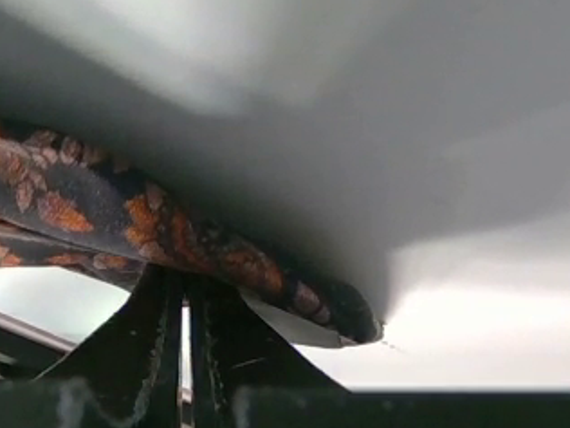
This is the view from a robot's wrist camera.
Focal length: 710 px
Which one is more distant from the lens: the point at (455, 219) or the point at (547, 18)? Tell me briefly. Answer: The point at (455, 219), by depth.
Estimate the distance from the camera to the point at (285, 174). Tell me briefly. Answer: Estimated at 12.2 cm.
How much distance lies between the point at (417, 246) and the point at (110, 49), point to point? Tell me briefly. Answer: approx 6.6 cm
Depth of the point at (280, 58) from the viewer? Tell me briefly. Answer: Maybe 9.5 cm.
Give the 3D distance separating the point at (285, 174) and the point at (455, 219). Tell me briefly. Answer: Around 2.9 cm, point to point.
